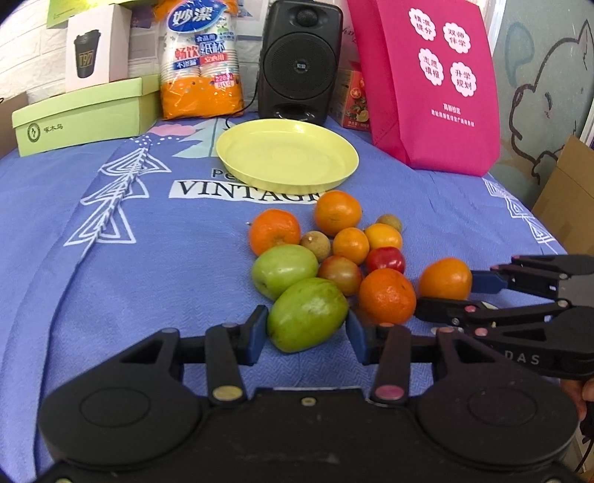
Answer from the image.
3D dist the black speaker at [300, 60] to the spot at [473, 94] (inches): 14.3
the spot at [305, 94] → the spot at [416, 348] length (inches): 18.1
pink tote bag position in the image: [434, 81]
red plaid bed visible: NO
